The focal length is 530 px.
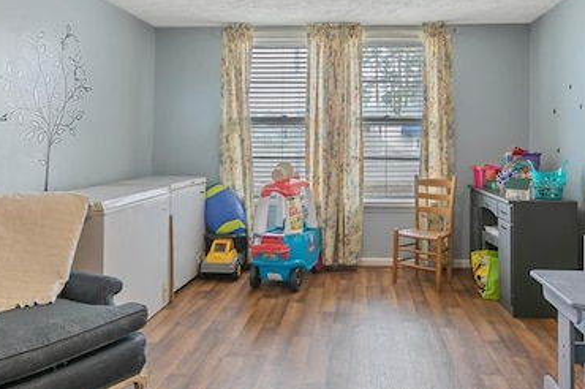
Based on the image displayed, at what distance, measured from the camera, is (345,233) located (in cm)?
545

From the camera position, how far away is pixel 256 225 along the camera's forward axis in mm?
4780

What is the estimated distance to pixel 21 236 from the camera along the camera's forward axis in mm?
2698

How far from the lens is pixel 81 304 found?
8.76ft

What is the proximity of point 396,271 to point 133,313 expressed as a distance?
9.88 ft

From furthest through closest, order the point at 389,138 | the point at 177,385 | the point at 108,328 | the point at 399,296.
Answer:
1. the point at 389,138
2. the point at 399,296
3. the point at 177,385
4. the point at 108,328

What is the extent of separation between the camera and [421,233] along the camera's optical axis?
4.90 m

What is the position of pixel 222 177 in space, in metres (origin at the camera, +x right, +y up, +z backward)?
(-0.72, 0.18, -5.53)

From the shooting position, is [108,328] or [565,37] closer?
[108,328]

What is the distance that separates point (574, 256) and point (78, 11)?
4.22 meters

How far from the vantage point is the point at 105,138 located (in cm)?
459

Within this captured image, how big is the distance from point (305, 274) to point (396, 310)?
1.31 m

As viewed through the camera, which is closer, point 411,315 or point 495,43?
point 411,315

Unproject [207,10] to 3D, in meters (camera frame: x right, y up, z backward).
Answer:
(-0.77, 1.68, -4.73)

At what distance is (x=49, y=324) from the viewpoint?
2319mm

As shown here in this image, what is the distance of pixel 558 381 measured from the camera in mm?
2767

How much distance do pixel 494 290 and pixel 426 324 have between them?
0.93 m

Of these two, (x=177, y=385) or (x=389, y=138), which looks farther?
(x=389, y=138)

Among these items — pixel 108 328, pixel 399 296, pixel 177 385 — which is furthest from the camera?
pixel 399 296

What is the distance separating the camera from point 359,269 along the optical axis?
5509 millimetres

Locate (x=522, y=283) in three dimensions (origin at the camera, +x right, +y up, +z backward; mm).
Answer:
(1741, -667, -4055)

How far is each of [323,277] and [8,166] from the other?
2972 mm

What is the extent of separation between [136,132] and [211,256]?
1.43m
